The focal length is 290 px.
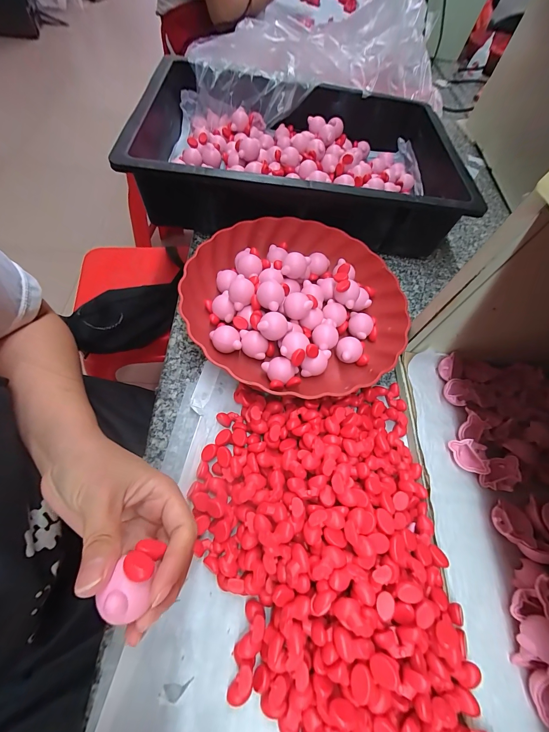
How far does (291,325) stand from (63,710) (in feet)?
1.296

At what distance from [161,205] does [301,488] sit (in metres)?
0.375

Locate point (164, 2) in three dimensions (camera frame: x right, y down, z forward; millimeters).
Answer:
(-339, -1115, 898)

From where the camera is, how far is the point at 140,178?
1.126 ft

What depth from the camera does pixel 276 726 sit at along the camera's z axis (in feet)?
0.639

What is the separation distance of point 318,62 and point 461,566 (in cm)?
69.6

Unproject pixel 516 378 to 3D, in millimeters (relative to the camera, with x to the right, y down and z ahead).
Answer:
(271, 14, 328)

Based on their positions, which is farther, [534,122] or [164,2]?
[164,2]

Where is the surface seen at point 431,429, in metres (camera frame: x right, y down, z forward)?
(0.159, 0.065, 0.296)

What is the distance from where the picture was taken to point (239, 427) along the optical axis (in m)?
0.273

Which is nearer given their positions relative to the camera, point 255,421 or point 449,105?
point 255,421

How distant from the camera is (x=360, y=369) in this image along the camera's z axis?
1.070ft

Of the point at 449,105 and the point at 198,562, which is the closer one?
the point at 198,562

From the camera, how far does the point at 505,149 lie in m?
0.634

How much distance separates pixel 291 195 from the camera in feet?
1.137

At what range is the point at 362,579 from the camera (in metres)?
0.195

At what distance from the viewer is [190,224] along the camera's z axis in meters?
0.405

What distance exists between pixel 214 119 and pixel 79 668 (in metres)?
0.739

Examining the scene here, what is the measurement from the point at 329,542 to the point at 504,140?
872 mm

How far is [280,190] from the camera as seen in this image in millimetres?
343

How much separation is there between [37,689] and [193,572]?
177 millimetres

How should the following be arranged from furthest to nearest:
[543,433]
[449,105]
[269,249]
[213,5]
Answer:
[213,5]
[449,105]
[269,249]
[543,433]

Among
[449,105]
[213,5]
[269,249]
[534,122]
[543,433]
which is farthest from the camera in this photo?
[213,5]
